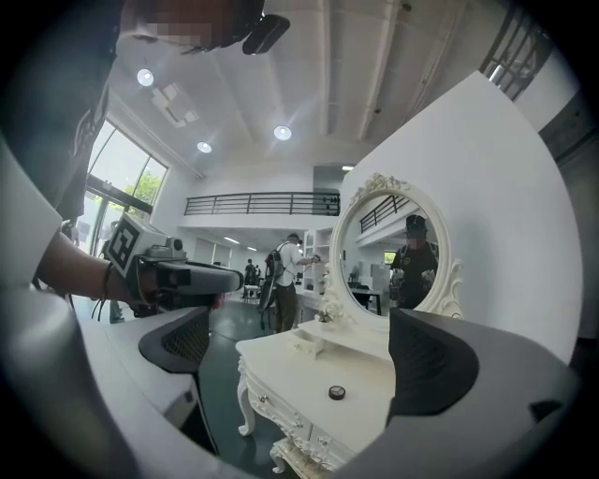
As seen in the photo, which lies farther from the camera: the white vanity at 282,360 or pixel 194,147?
pixel 194,147
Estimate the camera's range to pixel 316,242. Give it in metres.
2.61 m
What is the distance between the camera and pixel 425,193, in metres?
0.46 m
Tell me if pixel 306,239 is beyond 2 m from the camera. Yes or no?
yes
